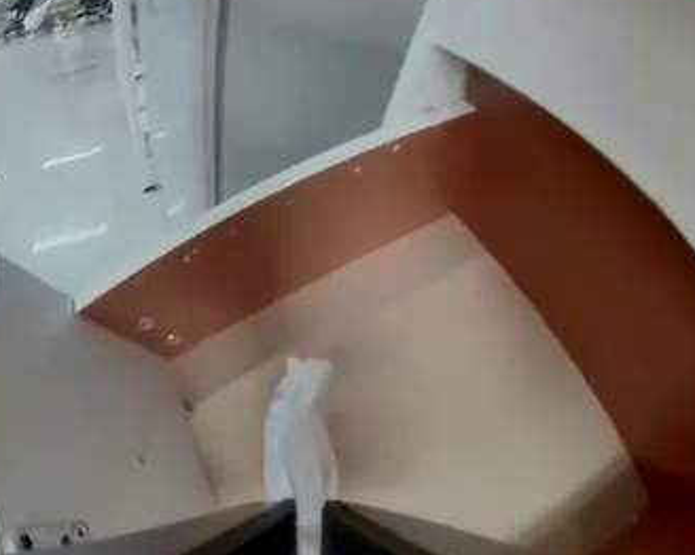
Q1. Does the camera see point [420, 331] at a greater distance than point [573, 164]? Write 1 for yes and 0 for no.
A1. 1

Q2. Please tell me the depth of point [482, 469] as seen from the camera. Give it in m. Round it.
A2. roughly 0.18 m

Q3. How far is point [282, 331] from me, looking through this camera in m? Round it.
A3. roughly 0.24 m

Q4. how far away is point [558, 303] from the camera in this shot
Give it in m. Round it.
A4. roughly 0.21 m

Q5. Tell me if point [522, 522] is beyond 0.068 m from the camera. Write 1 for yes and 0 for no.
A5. 1

